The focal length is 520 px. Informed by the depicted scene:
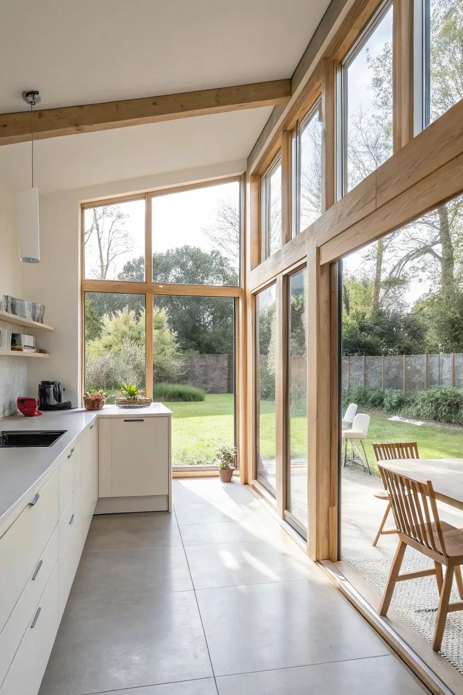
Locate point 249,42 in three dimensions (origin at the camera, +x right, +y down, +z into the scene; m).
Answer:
(0.12, -1.91, 3.23)

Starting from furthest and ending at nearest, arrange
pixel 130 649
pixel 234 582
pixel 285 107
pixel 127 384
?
pixel 127 384 > pixel 285 107 > pixel 234 582 > pixel 130 649

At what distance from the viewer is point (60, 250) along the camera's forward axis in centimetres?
522

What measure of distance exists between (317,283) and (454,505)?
161 cm

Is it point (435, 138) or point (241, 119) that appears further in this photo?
point (241, 119)

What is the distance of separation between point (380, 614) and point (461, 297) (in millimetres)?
1662

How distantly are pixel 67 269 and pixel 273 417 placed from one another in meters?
2.51

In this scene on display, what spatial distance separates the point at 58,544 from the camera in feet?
8.29

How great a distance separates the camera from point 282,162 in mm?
4358

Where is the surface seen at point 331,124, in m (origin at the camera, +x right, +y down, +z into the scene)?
(0.63, -1.39, 3.21)

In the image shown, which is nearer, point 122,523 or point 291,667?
point 291,667

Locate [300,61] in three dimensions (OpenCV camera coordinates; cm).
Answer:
(50, -204, 367)

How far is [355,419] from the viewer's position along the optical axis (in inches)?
121

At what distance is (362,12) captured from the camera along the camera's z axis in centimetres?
273

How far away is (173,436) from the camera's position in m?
5.70

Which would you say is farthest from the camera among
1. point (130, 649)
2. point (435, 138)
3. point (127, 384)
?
point (127, 384)

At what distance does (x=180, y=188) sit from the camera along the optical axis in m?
5.76

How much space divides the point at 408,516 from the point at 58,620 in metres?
1.73

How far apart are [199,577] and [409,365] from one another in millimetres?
1888

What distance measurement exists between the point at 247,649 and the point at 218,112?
3.60 m

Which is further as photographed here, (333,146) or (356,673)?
(333,146)

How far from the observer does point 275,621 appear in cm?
270

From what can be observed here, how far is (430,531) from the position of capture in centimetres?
229
